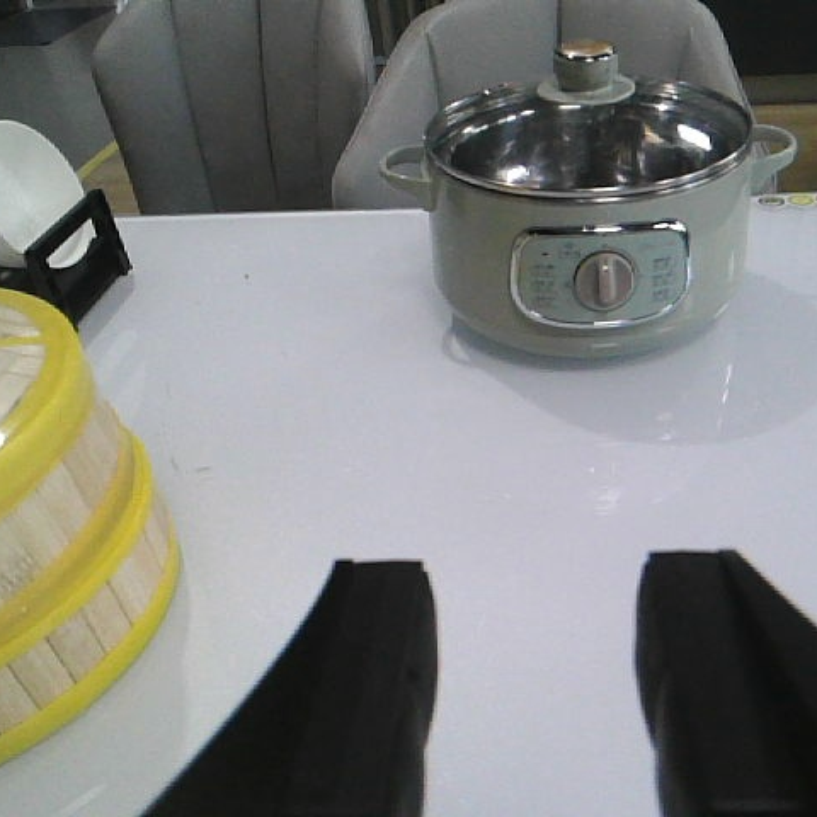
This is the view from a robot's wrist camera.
Would cropping away the left half of this picture keep the lid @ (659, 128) in view?
yes
Which side should I shove the lid from, right or left, so it slides out of the frame across the closer side edge?
left
